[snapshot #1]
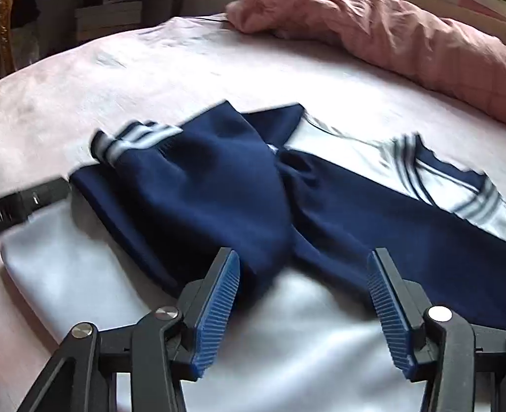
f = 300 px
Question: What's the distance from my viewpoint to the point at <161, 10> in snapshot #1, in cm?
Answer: 118.1cm

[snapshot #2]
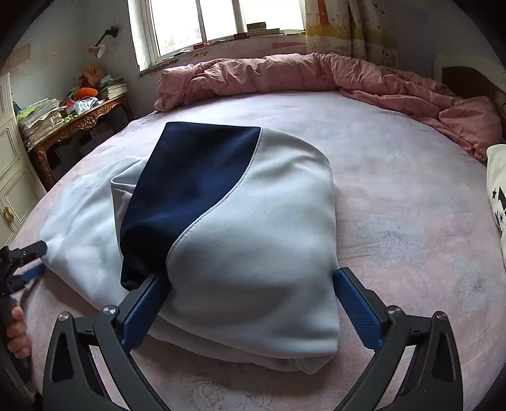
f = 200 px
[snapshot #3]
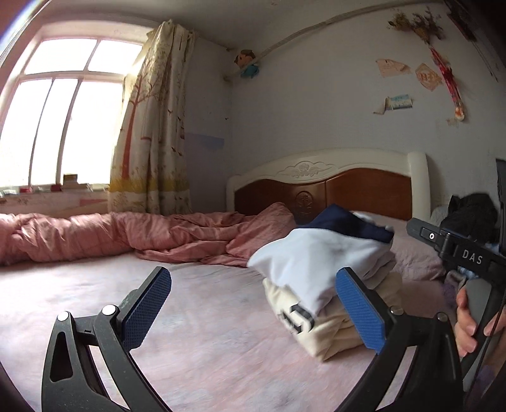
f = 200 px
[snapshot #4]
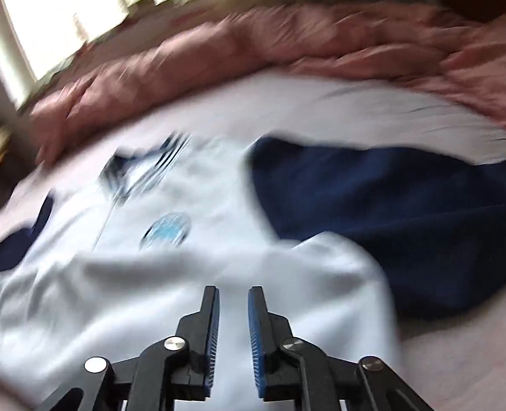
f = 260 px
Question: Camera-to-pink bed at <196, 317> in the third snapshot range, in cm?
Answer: 36.9cm

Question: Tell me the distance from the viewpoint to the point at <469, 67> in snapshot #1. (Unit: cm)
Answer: 56.2cm

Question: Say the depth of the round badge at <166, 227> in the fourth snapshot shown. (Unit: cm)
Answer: 28.9cm

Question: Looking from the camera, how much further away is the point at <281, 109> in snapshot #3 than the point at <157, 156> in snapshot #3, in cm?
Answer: 22.7cm

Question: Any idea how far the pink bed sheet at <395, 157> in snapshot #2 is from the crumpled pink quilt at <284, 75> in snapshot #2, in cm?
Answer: 72.7cm

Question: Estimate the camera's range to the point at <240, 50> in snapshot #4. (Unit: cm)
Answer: 70.8cm

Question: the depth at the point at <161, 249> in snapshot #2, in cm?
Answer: 9.1cm

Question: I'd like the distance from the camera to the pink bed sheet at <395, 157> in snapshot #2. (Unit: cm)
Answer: 27.2cm

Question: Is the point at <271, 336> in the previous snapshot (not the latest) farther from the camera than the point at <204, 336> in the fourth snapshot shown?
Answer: yes

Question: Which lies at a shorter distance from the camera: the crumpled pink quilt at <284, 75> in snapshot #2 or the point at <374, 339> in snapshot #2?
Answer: the point at <374, 339> in snapshot #2

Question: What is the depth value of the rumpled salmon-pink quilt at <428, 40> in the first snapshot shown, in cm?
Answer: 57.9cm

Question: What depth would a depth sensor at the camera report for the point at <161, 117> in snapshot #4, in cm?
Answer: 64.1cm

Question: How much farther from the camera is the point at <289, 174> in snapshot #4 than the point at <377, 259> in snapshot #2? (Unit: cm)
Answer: 14.6cm

